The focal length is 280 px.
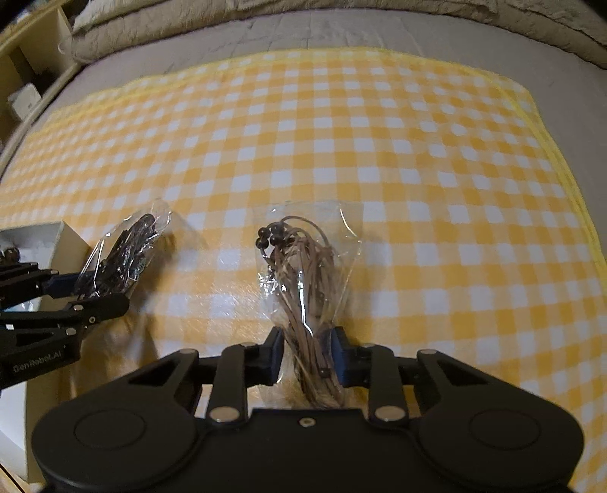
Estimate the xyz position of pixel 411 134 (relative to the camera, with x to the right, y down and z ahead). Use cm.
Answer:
(9.6, -12.3, 23.6)

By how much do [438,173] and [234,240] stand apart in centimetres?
17.6

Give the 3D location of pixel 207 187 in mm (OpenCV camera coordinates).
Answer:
(-90, -66, 231)

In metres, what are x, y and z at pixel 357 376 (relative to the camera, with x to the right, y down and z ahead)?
(0.016, 0.039, 0.091)

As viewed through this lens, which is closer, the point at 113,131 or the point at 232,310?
the point at 232,310

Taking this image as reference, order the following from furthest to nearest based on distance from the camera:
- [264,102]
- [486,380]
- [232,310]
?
[264,102], [232,310], [486,380]

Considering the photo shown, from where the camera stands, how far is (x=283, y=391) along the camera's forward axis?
136 mm

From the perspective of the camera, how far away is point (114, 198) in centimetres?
24.6

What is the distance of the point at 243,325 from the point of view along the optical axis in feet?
0.57

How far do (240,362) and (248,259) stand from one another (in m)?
0.12

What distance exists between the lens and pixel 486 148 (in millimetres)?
225

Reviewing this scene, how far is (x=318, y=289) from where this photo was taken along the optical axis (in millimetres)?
141

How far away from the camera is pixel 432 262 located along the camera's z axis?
0.18 meters

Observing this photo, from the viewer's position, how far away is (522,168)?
212 mm

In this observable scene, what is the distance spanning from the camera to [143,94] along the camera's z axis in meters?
0.34

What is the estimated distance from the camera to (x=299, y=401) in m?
0.13

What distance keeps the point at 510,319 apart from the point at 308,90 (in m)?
0.30

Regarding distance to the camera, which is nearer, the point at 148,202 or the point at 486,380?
the point at 486,380

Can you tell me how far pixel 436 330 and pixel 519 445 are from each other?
130mm

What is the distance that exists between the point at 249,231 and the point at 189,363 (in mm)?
138

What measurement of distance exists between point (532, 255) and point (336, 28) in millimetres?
475

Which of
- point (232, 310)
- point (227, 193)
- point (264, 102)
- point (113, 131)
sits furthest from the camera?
point (113, 131)

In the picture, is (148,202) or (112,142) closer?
(148,202)
